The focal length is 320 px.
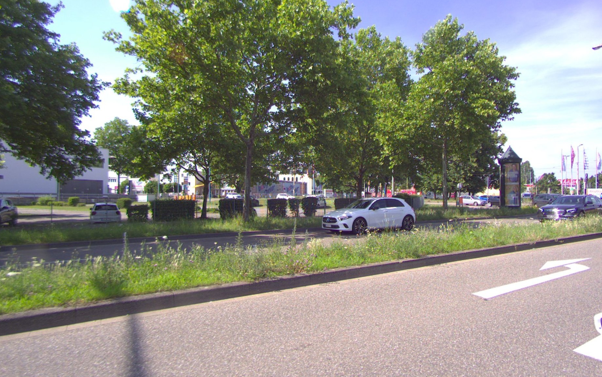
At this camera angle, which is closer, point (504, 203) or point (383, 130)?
point (383, 130)

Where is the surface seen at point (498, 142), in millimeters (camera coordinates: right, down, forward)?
(48857, -10959, 79583)

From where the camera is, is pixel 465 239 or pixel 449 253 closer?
pixel 449 253

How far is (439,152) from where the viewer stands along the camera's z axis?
28.2 m

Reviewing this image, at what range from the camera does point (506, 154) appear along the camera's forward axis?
2682 centimetres

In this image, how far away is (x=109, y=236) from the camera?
10526 millimetres

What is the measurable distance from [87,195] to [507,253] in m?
66.5

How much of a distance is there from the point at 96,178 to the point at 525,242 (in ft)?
249

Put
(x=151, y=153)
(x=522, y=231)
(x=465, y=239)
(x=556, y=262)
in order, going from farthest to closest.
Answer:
(x=151, y=153)
(x=522, y=231)
(x=465, y=239)
(x=556, y=262)

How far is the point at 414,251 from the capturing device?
6484 millimetres

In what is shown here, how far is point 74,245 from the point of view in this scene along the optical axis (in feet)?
31.5

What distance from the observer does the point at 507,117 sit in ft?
72.0

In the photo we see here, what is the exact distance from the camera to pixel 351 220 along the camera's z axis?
41.9 ft

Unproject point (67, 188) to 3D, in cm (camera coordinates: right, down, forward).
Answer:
(-4512, -2, 6173)

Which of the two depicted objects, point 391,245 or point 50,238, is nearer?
point 391,245

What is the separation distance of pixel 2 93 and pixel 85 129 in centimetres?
777

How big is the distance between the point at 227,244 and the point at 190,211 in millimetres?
12538

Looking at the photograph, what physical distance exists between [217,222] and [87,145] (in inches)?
464

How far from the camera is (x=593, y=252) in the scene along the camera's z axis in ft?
25.6

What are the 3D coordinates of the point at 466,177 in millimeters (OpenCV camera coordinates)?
(40377, -2492, 78515)

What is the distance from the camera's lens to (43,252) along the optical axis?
8326mm

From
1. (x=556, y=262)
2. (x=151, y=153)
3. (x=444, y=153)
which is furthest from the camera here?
(x=444, y=153)

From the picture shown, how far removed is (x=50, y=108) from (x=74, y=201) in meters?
35.6
